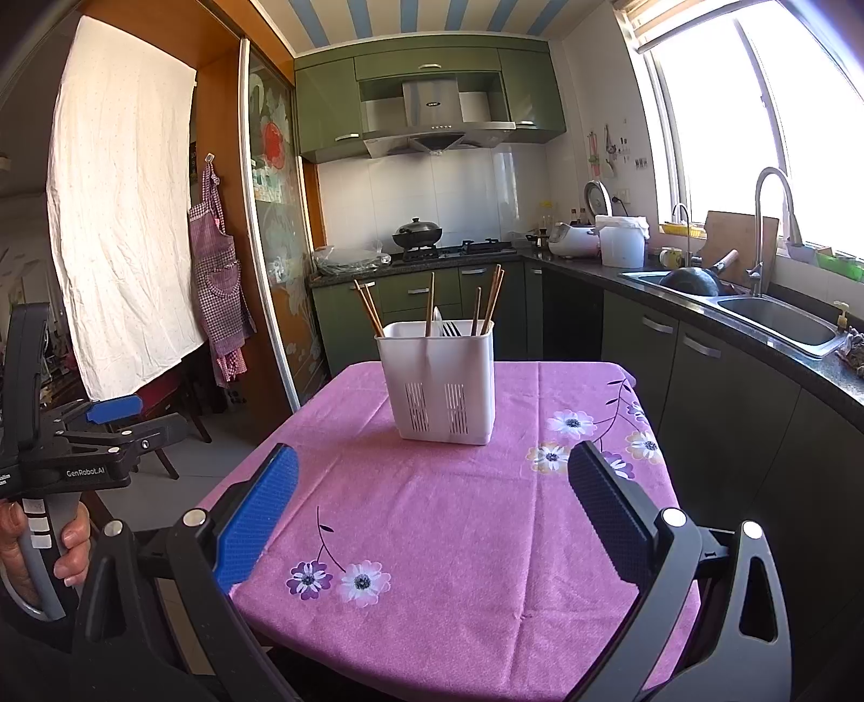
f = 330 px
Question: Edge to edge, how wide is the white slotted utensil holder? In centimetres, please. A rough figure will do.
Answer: 14cm

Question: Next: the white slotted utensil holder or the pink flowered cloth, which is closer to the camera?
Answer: The pink flowered cloth

